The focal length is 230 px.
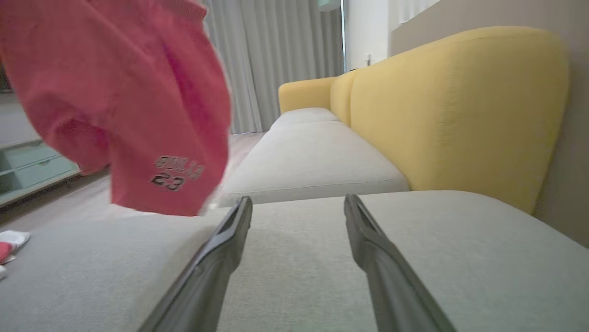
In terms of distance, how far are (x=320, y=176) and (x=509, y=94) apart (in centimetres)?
45.9

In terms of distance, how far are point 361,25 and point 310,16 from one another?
128.9 centimetres

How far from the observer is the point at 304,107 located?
8.953 ft

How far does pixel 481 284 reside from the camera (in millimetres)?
230

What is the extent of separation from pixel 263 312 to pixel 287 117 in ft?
6.22

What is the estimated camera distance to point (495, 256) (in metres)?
0.27

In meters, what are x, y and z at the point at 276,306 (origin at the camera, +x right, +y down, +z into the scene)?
(-0.018, 0.123, 0.228)

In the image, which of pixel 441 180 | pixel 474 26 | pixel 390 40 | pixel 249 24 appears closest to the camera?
pixel 441 180

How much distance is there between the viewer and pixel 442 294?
22.3cm

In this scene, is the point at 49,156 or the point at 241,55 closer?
the point at 49,156

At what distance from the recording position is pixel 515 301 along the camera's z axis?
20.7 cm

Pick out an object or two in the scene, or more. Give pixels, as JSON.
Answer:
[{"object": "garment", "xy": [138, 106]}]

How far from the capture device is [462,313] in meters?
0.20

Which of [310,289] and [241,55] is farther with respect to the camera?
[241,55]

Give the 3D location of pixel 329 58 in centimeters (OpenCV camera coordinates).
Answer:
(50.8, -184.4, 330.0)

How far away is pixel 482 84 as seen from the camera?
46.8 centimetres

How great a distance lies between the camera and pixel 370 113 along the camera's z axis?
105.4cm

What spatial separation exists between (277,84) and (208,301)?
147.11 inches
